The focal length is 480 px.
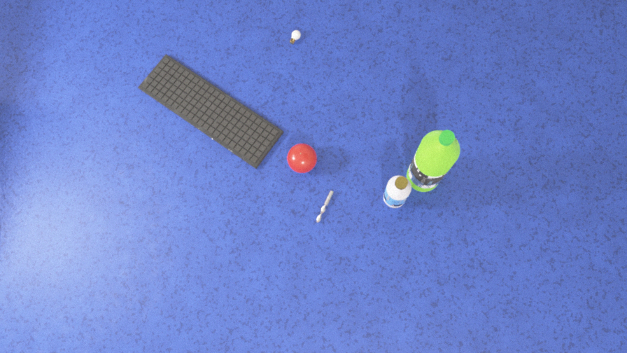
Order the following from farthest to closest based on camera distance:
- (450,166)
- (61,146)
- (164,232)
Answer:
(61,146) > (164,232) > (450,166)

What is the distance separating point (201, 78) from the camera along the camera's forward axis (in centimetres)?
139.7

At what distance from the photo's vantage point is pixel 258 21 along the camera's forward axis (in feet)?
4.762

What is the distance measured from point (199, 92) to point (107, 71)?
0.991 ft

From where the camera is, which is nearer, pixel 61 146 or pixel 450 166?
pixel 450 166

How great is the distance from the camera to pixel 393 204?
1.238 m

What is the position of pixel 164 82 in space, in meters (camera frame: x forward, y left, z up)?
(1.397, 0.431, 0.273)

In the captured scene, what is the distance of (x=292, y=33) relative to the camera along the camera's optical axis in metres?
1.409

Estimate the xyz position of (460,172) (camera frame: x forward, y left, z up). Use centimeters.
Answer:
(129.5, -39.6, 1.0)

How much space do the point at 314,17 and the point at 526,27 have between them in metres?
0.617

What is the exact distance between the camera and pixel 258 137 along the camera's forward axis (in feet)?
4.393

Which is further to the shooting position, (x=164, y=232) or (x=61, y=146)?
(x=61, y=146)

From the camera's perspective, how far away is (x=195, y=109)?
136.9cm

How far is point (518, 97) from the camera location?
134.1cm

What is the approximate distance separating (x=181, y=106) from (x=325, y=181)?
467 mm

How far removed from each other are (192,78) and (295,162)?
414 mm

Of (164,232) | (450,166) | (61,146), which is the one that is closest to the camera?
(450,166)

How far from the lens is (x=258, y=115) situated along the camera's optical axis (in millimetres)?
1357

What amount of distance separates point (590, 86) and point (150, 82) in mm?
1244

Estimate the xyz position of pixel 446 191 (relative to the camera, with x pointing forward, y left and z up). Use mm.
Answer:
(1284, -353, -40)

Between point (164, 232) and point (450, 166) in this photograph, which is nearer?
point (450, 166)

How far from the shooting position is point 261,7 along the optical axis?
57.61 inches

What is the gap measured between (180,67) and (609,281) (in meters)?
1.283
